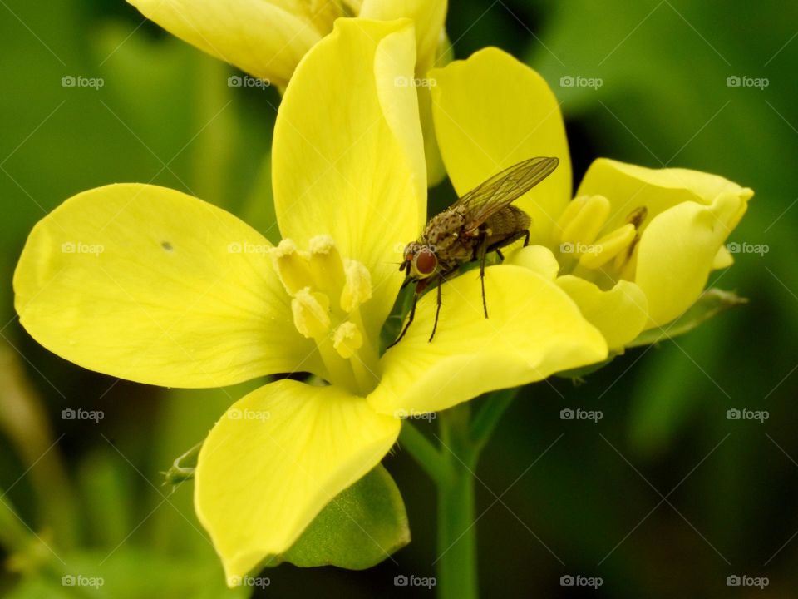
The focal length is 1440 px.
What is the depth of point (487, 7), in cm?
6.7
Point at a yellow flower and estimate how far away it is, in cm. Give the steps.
Pixel: (293, 302)
Edge pixels: (47, 348), (550, 281)
Span in the image = sqrt((550 - 47)^2 + (348 - 281)^2) = 507 px
Actual span ≈ 1.8 cm
Depth = focal length * actual span / span in the image = 1440 * 1.8 / 507 = 5.1 cm
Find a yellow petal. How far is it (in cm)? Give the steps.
Pixel: (355, 151)
Edge pixels: (350, 19), (372, 339)
Span in the image = sqrt((372 - 350)^2 + (339 - 19)^2) = 321 px
Actual span ≈ 1.2 cm
Depth = focal length * actual span / span in the image = 1440 * 1.2 / 321 = 5.4 cm
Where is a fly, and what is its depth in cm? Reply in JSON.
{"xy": [471, 231], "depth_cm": 5.1}
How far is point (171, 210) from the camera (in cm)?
5.2
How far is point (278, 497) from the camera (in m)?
0.05
